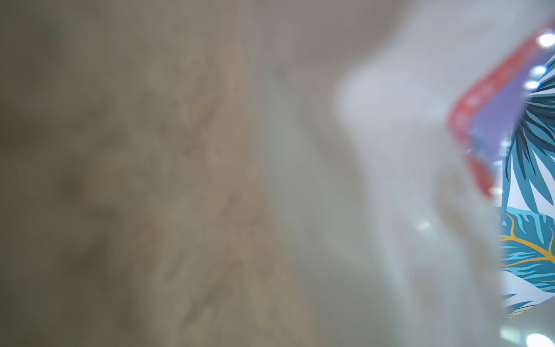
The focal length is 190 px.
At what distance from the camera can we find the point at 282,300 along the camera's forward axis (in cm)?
10.3

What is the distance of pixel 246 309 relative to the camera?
3.04 inches

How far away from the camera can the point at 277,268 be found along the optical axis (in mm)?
111
